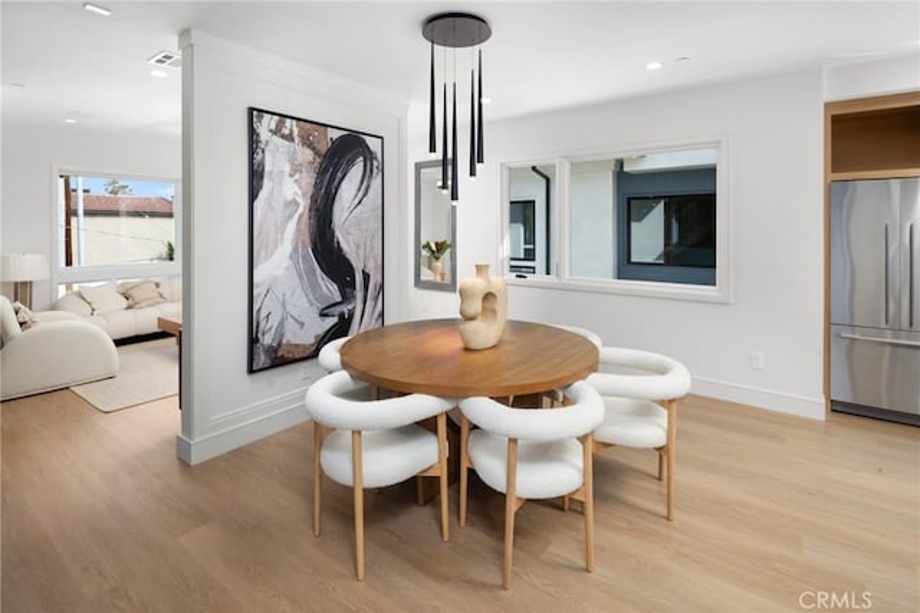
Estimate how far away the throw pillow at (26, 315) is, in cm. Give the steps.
Edges: (16, 301), (27, 329)
Physical span: about 27.4 cm
Span in the image = sqrt((27 - 16)^2 + (329 - 301)^2) = 30 px
Focal length: about 500 px
Depth = focal length * physical span / span in the image = 500 * 27.4 / 30 = 456.7 cm
